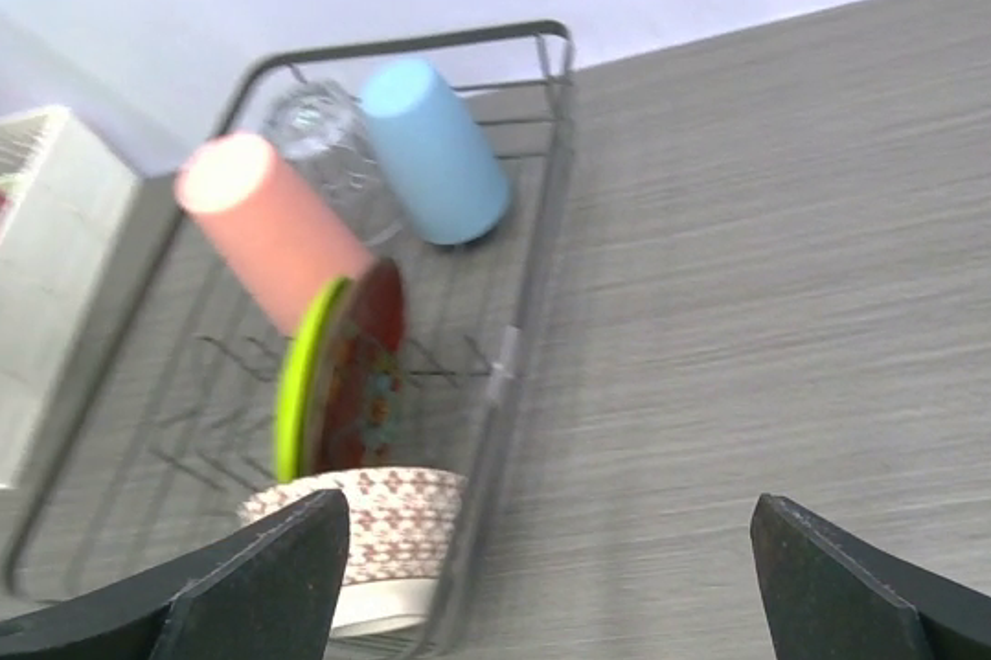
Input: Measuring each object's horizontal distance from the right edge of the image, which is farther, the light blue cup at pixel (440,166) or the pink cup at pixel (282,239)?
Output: The pink cup
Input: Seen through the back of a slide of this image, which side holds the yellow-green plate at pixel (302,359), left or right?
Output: Right
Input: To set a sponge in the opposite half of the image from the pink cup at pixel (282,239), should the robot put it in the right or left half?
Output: Right
